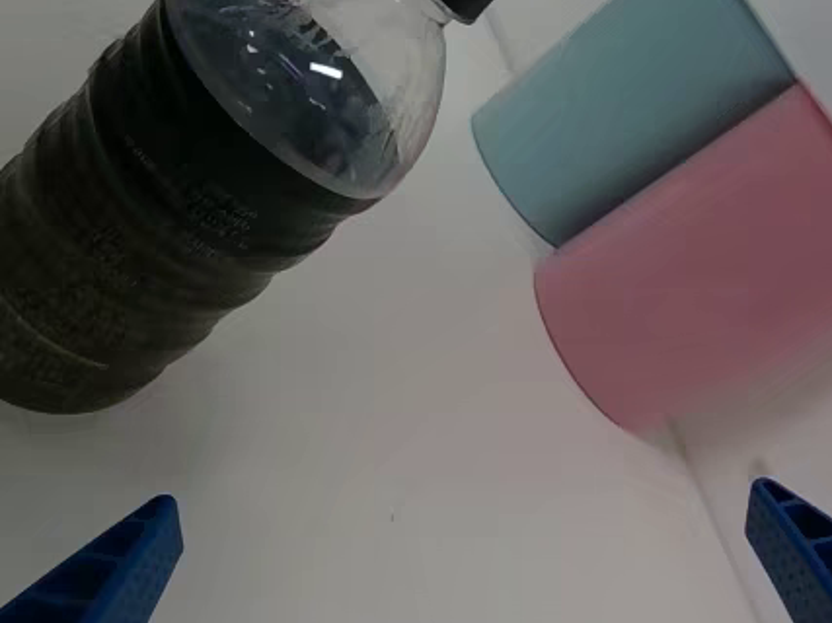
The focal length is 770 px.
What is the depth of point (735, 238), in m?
0.474
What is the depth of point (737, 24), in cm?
51.4
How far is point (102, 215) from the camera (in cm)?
17.5
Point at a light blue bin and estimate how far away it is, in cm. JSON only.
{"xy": [680, 57], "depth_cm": 53.4}
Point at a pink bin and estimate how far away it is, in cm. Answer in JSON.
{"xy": [780, 230], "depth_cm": 46.0}
